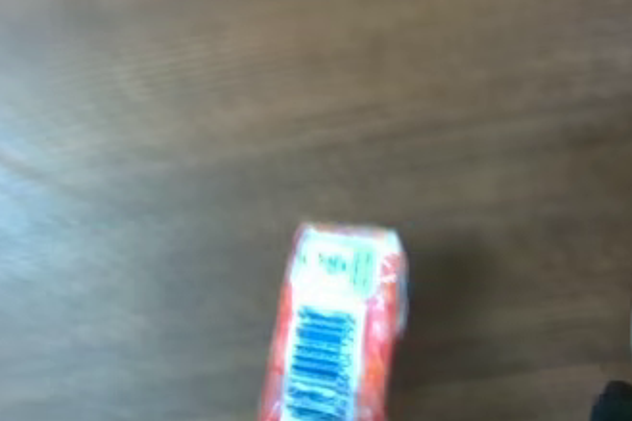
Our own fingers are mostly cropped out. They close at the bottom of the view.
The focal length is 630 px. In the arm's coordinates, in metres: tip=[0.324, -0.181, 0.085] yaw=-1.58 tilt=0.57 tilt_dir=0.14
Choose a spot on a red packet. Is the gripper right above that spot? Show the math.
Red packet: pixel (340, 321)
Spot straight below the gripper: (305, 374)
Gap right in the picture ≈ 0.008 m
Gap up in the picture ≈ 0.012 m
Picture right, in the arm's axes = (cos(yaw), sin(yaw)) = (cos(-1.58), sin(-1.58)) = (-0.009, -1.000)
Picture up, in the arm's axes = (-sin(yaw), cos(yaw)) = (1.000, -0.009)
Move = gap right × picture right + gap up × picture up = 0.008 × (-0.009, -1.000) + 0.012 × (1.000, -0.009) = (0.012, -0.008) m
New position = tip + move = (0.324, -0.181) + (0.012, -0.008) = (0.336, -0.189) m
Distance to move = √(0.012² + (-0.008)²) = 0.014 m
Lined up (within 0.02 m)? 0.014 < 0.02, so yes
